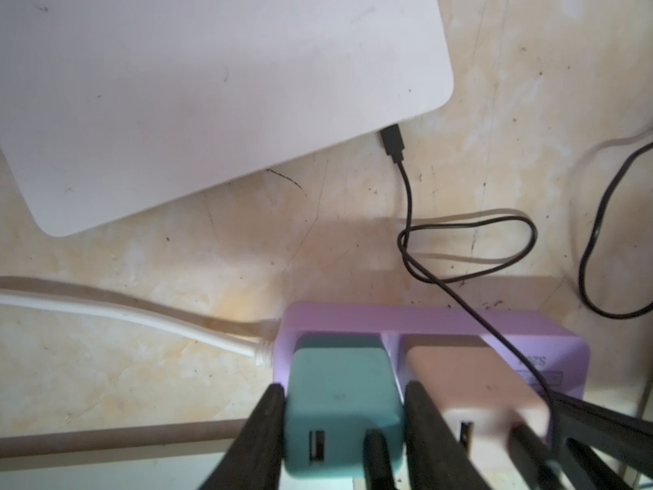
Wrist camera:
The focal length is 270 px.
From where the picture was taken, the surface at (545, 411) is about 9.0 cm away.
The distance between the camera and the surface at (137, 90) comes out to 12.8 cm.
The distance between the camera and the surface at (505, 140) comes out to 14.3 cm.
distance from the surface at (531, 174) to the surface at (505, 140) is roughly 2.3 cm
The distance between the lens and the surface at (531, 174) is 14.5 cm.
